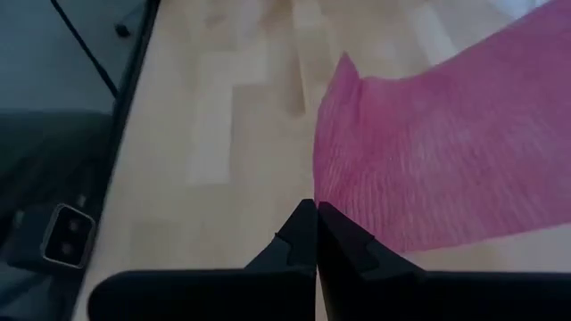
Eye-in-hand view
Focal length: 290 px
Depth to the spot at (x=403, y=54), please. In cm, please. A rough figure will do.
It's about 39 cm away.
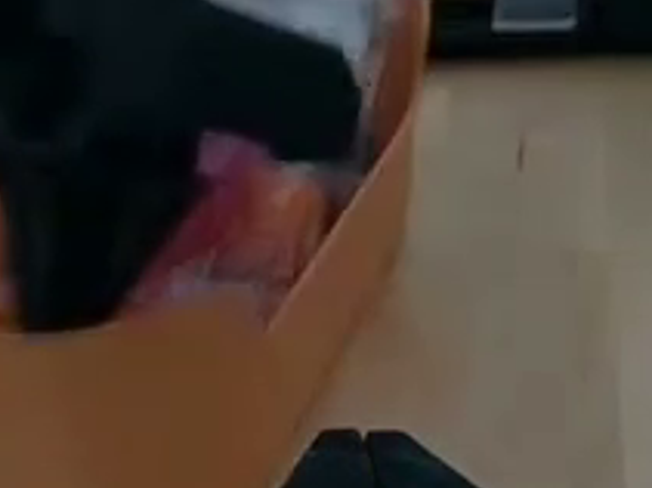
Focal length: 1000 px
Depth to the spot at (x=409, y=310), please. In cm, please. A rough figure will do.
It's about 45 cm away.
